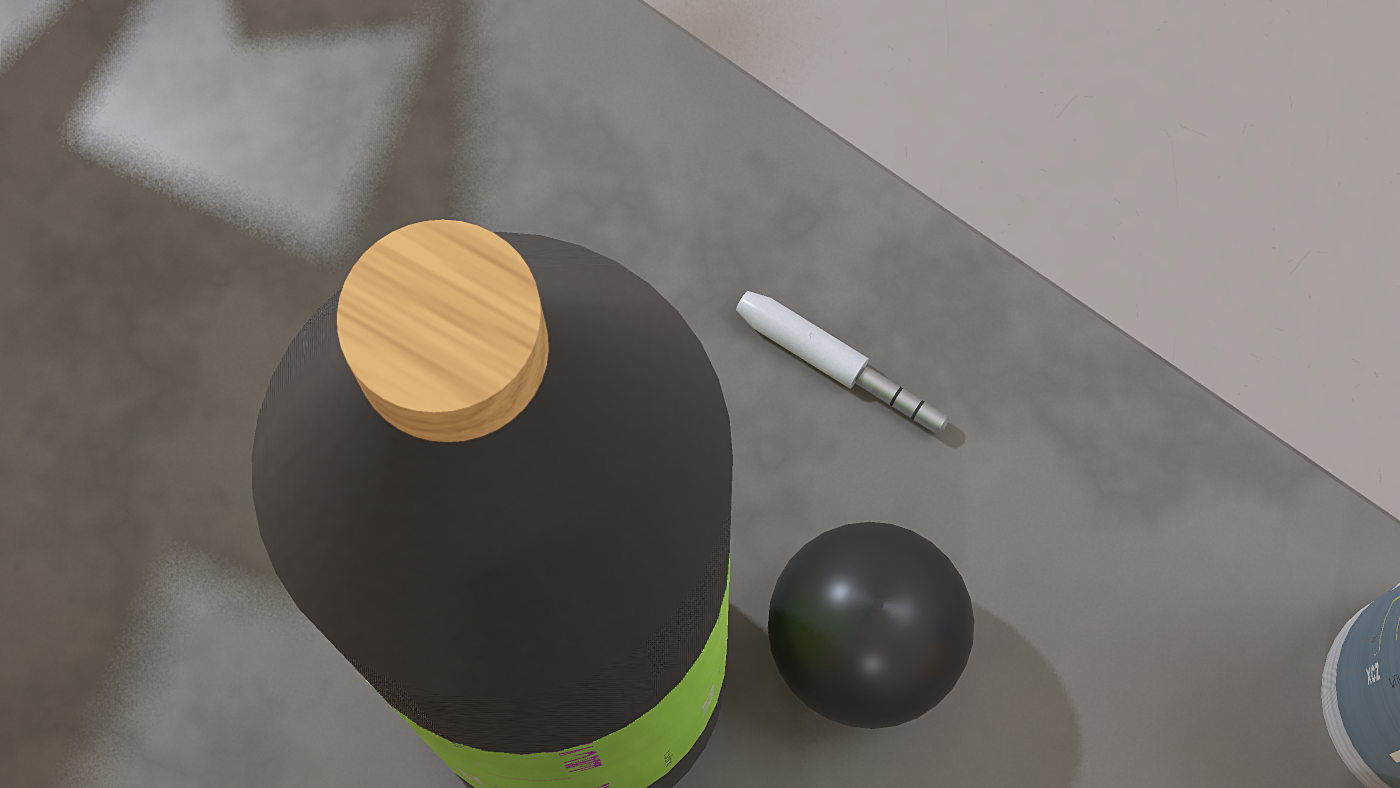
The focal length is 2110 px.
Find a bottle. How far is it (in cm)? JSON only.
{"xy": [509, 505], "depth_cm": 33.9}
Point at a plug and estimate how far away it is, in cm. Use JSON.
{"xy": [833, 357], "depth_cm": 62.4}
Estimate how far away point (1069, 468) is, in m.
0.625
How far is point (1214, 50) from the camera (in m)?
1.443
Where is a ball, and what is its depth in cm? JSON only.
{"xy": [870, 625], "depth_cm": 55.4}
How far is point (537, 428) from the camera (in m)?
0.332
